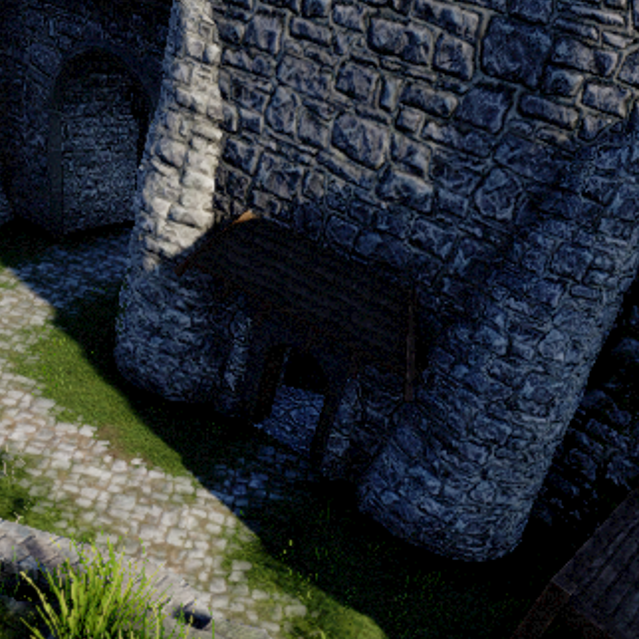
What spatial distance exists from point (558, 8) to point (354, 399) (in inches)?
312

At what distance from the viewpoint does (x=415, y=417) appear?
1339 centimetres

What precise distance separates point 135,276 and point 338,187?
236 inches

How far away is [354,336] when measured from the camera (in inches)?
515

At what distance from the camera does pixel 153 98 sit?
764 inches

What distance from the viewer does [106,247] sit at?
24.1m

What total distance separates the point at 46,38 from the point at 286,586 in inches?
723

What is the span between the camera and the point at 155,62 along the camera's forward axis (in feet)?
63.1

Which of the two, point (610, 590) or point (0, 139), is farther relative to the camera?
point (0, 139)

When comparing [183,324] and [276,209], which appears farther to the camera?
[183,324]

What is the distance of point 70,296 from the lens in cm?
2022

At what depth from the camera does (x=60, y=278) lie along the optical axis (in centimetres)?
2109

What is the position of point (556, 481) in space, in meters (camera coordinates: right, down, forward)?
(5.48, 3.81, 14.35)

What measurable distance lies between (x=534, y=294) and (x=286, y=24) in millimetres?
6873

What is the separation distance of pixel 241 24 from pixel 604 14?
22.0 feet

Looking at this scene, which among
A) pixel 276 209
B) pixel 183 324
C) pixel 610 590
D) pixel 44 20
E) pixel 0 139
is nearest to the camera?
pixel 610 590

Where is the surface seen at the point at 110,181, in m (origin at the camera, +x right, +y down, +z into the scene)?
(-7.93, -4.93, 25.11)

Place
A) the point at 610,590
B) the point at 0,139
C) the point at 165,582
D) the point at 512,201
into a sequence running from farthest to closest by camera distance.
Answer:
the point at 0,139 → the point at 512,201 → the point at 610,590 → the point at 165,582

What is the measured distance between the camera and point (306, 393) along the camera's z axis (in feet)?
60.4

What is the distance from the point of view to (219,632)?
5.13 m

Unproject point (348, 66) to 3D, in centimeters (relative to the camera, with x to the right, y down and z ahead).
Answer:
(50, -445, 1264)

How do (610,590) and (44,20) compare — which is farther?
(44,20)

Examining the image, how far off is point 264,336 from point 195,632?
427 inches
